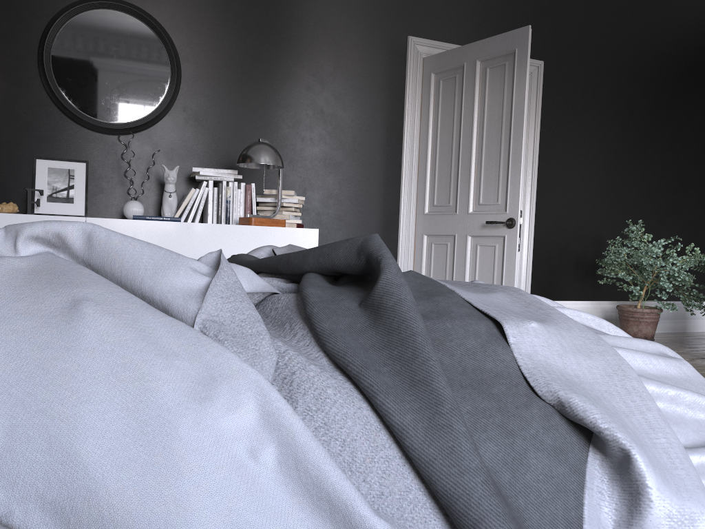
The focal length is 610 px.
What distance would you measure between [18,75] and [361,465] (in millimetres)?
4230

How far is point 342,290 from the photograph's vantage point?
114 centimetres

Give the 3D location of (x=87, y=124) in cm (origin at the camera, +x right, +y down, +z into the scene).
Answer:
(-181, -104, 417)

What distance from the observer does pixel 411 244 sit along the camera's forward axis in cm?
521

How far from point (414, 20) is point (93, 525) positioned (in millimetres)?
5093

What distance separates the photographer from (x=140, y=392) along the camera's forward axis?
759 mm

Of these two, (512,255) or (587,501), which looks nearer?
(587,501)

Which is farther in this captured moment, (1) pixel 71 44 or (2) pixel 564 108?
(2) pixel 564 108

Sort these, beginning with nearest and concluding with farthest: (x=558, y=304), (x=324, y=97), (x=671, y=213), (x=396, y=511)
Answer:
(x=396, y=511), (x=558, y=304), (x=324, y=97), (x=671, y=213)

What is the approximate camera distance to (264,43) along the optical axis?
4.63 meters

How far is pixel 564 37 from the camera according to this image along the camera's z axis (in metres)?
5.68

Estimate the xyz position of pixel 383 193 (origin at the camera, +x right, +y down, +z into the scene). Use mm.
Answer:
(255, -696, 5087)

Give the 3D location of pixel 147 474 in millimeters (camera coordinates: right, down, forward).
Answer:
(-236, 228, 703)

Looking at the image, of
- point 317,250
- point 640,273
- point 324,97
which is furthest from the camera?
point 640,273

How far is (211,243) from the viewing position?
155 inches

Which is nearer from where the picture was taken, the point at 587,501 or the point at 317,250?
the point at 587,501

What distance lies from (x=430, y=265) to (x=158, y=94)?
2479 millimetres

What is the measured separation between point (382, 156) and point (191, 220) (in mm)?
1730

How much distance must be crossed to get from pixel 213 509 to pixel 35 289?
0.44 m

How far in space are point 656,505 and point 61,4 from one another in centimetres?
458

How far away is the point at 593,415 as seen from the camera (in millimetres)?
875

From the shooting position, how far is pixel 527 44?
14.1 ft

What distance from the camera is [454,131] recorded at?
16.0 feet
